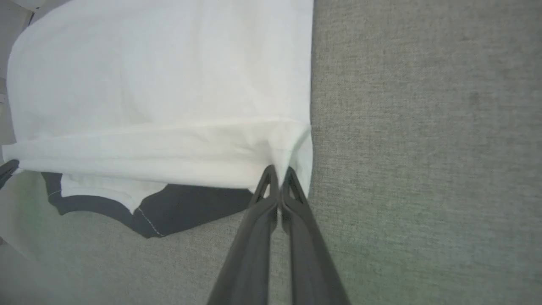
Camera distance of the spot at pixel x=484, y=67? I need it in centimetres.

8.6 centimetres.

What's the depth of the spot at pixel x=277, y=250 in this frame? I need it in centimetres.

11.7 centimetres.

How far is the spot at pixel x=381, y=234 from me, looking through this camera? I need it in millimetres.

93 millimetres.

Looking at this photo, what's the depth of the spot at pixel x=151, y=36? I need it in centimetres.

15.2 centimetres.

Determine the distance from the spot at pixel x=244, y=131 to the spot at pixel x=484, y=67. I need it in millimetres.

112 millimetres.

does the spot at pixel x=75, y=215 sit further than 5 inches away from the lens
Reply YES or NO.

YES.

